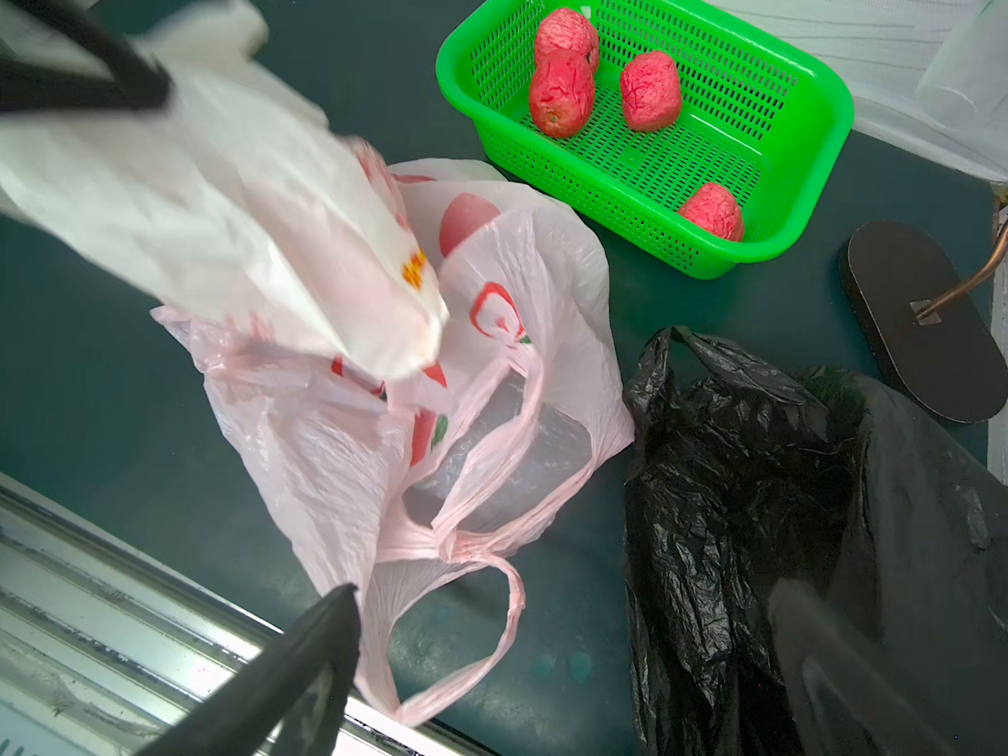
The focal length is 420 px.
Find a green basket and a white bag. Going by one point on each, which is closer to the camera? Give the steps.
Green basket: at (758, 135), depth ≈ 50.9 cm
White bag: at (241, 211), depth ≈ 17.8 cm
Depths: 17.8 < 50.9
Answer: white bag
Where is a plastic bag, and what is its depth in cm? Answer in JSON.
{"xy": [816, 455], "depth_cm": 31.0}
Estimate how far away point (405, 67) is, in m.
0.54
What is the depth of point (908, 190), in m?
0.53
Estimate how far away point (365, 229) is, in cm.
19.7
